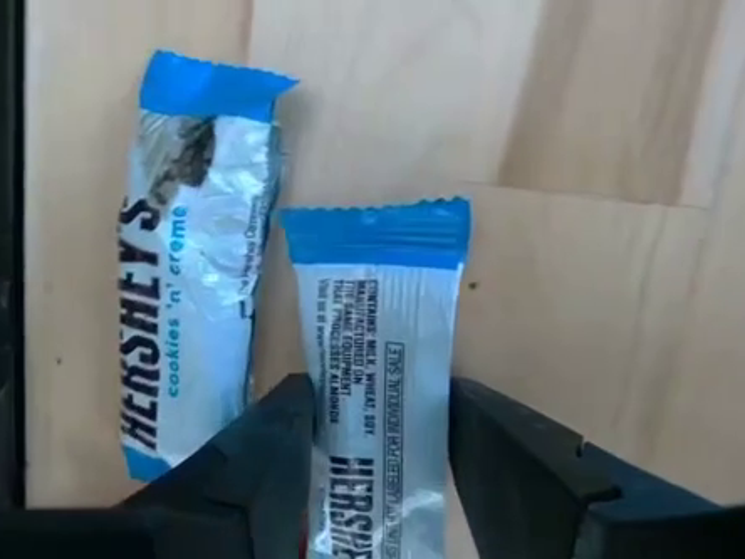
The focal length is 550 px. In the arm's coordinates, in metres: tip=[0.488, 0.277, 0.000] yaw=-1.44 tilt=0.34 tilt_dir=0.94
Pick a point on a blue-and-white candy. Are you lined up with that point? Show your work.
Blue-and-white candy: pixel (380, 403)
Spot straight below the gripper: (389, 396)
Offset right in the image ≈ 0.000 m
Offset up in the image ≈ 0.002 m
Image right, in the arm's axes = (cos(yaw), sin(yaw)) = (cos(-1.44), sin(-1.44)) = (0.130, -0.991)
Image up, in the arm's axes = (-sin(yaw), cos(yaw)) = (0.991, 0.130)
Move = offset right · image right + offset up · image up = 0.000 · (0.130, -0.991) + 0.002 · (0.991, 0.130) = (0.002, 0.000) m
New position = tip + move = (0.488, 0.277) + (0.002, 0.000) = (0.490, 0.277) m
Distance to move = √(0.002² + 0.000²) = 0.002 m
Lined up (within 0.02 m)? 0.002 < 0.02, so yes
